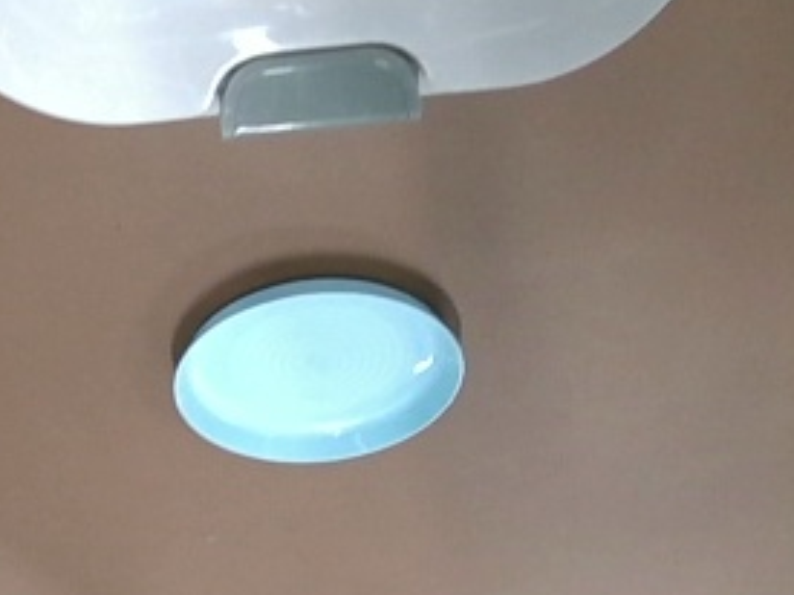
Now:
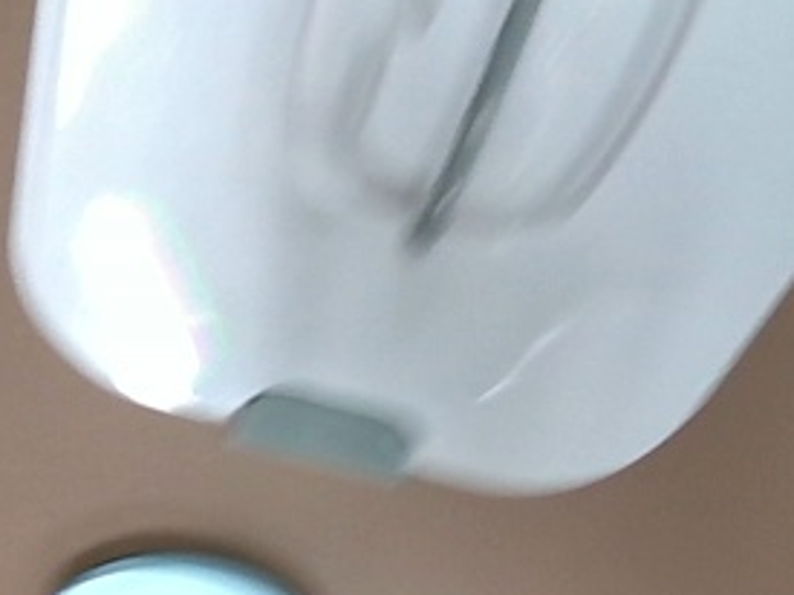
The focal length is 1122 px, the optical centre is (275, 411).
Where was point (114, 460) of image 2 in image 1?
[176, 208]
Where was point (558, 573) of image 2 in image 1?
[681, 164]
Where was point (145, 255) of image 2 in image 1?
out of view
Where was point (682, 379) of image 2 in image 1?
out of view
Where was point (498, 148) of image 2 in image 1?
out of view
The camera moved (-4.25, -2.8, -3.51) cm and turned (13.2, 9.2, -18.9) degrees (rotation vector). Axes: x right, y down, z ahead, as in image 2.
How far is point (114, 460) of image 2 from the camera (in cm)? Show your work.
Same point in image 1: (176, 208)
Lens distortion: small
Corrected for the turn = (176, 208) rotated by (-13.2, -9.2, 18.9) degrees = (26, 412)
Shift in x = 26 − 114 = -88 px
Pixels from centre = 26 − 275 = -249 px
Depth = (focal length × move right − pixels from centre × move ahead) ÷ shift = (1122 × (-4.25) − (-249) × (-3.51)) ÷ (-88) = (-4768.5 − 873.99) ÷ (-88) = -5642.49 ÷ (-88) = 64.1 cm
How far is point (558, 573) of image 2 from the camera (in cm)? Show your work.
Same point in image 1: (681, 164)
Lens distortion: small
Corrected for the turn = (681, 164) rotated by (-13.2, -9.2, 18.9) degrees = (499, 535)
Shift in x = 499 − 558 = -59 px
Pixels from centre = 499 − 275 = 224 px
Depth = (focal length × move right − pixels from centre × move ahead) ÷ shift = (1122 × (-4.25) − 224 × (-3.51)) ÷ (-59) = (-4768.5 − (-786.24)) ÷ (-59) = -3982.26 ÷ (-59) = 67.5 cm
